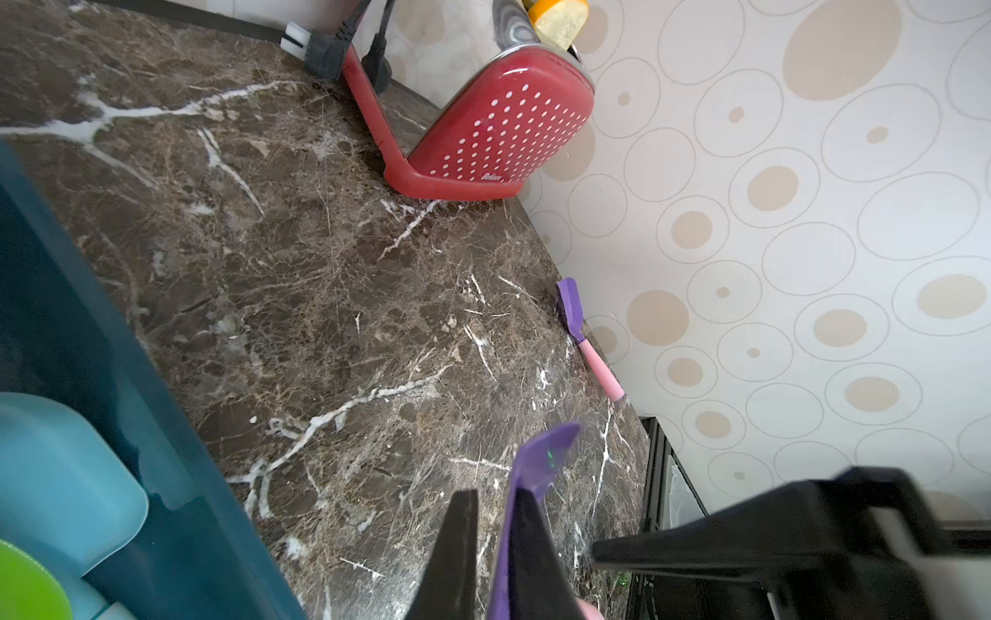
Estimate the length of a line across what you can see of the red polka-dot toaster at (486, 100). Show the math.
Actual size ≈ 27.3 cm
Opposite edges: (356, 100), (593, 100)
Size in the image = 593 - 356 = 237 px
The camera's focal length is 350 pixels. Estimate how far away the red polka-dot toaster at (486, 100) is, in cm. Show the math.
Depth = focal length · actual size / size in the image = 350 · 27.3 / 237 = 40.3 cm
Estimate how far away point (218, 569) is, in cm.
15.1
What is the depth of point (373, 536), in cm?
24.4
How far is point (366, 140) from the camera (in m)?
0.386
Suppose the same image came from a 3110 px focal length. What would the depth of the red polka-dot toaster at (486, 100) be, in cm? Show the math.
Depth = focal length · actual size / size in the image = 3110 · 27.3 / 237 = 358.2 cm
